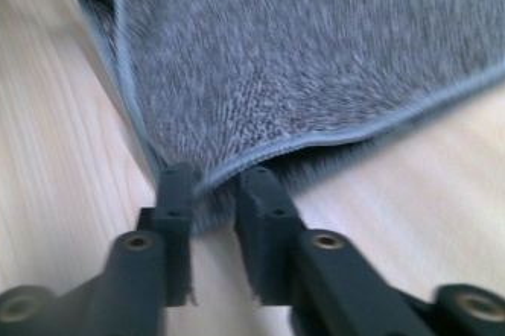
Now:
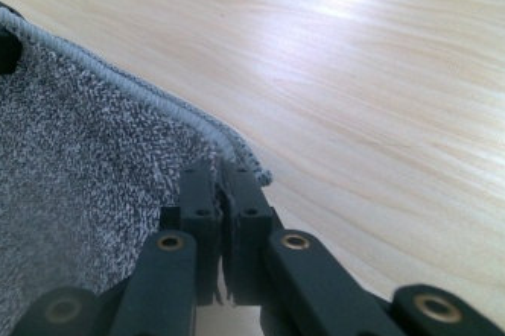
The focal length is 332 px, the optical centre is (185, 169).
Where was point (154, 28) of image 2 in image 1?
out of view
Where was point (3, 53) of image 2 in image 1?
moved
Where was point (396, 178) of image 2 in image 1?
out of view
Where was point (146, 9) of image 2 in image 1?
out of view
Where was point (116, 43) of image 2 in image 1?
out of view
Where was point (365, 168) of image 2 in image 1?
out of view
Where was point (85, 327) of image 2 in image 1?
on the gripper
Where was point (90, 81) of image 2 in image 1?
out of view
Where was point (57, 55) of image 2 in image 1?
out of view
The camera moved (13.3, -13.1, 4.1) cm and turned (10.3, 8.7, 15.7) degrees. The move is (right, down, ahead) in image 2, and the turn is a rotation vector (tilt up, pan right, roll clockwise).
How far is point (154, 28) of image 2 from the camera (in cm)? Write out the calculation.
Same point in image 1: out of view, so can't triangulate
Depth by eye ≈ 28.9 cm
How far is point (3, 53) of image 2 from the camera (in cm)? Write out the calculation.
Same point in image 1: it moved, so can't triangulate
Depth by eye ≈ 14.3 cm
